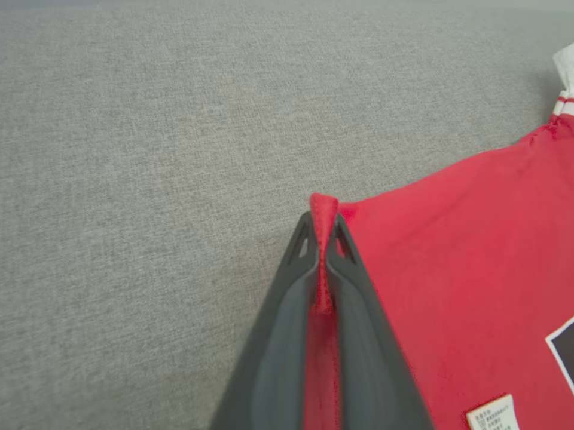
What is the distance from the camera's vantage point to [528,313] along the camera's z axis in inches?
5.70

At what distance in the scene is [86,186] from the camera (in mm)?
144

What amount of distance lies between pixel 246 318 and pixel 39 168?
123 mm

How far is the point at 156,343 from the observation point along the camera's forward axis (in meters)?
0.122

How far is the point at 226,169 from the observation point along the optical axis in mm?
157

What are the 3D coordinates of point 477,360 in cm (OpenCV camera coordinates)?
(9.1, 7.0, 13.2)

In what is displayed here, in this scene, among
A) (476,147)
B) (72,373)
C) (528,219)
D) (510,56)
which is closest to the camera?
(72,373)

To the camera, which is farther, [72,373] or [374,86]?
[374,86]

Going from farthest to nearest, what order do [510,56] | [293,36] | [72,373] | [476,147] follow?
[510,56], [293,36], [476,147], [72,373]

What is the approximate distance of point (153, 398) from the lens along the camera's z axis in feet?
0.378

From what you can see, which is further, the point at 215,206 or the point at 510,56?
the point at 510,56

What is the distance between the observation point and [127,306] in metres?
0.126

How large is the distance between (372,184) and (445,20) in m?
0.234

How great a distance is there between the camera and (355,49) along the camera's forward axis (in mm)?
218

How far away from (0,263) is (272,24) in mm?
222

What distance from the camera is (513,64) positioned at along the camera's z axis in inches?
9.57

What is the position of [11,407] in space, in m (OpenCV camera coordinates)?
(-0.101, 0.070, 0.109)

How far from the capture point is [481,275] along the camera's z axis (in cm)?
14.8

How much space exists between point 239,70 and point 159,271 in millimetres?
135

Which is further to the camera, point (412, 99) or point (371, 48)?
point (371, 48)

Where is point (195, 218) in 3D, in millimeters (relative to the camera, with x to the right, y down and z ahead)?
(-44, 1, 144)

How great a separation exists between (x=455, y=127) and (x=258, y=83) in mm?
138

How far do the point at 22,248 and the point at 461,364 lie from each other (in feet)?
0.666
